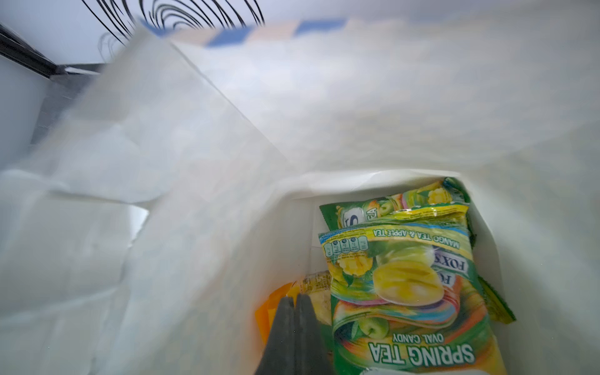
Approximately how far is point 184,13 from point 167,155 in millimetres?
369

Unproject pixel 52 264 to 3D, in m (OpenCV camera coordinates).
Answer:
(-0.085, 0.026, 0.074)

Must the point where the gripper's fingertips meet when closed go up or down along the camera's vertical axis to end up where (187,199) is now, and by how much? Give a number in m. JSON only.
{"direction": "up", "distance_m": 0.044}

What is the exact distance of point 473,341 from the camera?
0.498 ft

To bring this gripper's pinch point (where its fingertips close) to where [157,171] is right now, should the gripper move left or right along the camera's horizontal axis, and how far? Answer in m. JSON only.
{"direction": "left", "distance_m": 0.056}

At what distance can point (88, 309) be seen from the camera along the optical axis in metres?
0.092

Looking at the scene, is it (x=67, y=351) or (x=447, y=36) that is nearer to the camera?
(x=447, y=36)

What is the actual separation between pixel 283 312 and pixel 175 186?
0.073 meters

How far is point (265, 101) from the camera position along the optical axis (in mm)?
83

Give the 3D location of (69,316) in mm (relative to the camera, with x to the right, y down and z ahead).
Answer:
(-91, 50, 86)

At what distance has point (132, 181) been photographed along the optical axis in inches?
3.26

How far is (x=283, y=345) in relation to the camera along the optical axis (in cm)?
6.5

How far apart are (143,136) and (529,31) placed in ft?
0.372

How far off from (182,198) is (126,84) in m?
0.061

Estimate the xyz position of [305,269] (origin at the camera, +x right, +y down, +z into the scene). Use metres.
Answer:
(0.015, 0.101, 0.272)

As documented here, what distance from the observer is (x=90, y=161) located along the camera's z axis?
0.067 meters

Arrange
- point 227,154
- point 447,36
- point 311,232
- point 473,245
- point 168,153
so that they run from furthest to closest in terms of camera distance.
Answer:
1. point 311,232
2. point 473,245
3. point 227,154
4. point 168,153
5. point 447,36

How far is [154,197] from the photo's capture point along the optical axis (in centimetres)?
9.7

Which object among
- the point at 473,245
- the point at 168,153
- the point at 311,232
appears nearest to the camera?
the point at 168,153

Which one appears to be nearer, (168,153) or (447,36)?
(447,36)

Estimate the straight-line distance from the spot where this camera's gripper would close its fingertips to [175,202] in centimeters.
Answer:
7.5

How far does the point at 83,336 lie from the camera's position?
9.2cm

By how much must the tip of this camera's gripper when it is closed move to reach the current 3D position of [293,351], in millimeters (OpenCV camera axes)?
(1, -4, -31)

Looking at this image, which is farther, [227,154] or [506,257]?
[506,257]

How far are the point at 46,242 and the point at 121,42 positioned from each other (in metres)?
0.515

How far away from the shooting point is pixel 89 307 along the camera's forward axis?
0.092 meters
